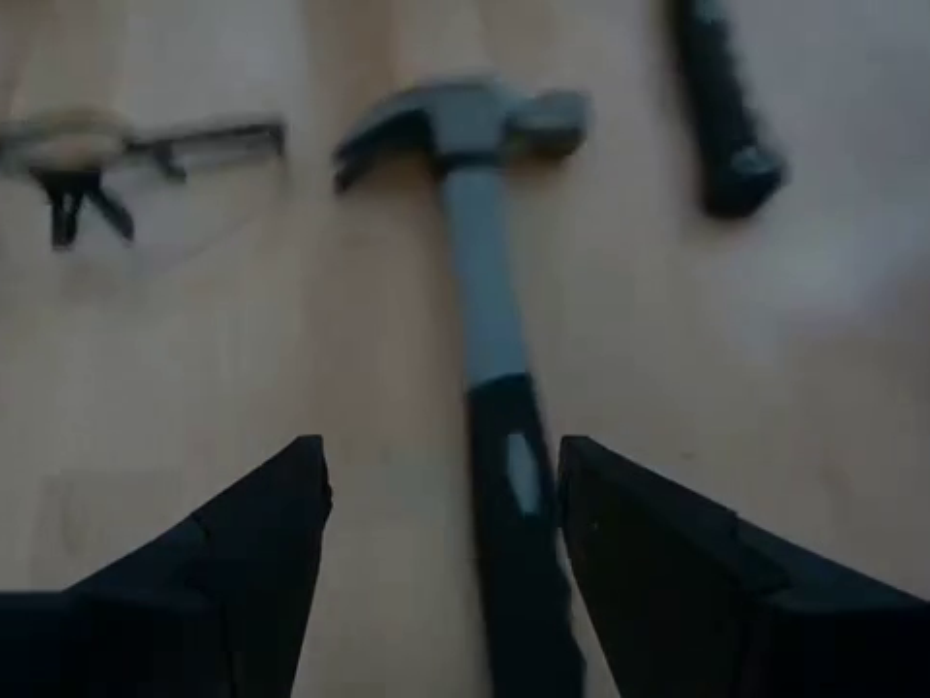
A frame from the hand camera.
Q: Is the hammer at <485, 291> on the gripper's right or left side?
A: right
Q: Compute the distance along the gripper's forward axis from the finger tips to the hammer at <485, 291>. No need to be exact. Don't use digits.
A: five inches
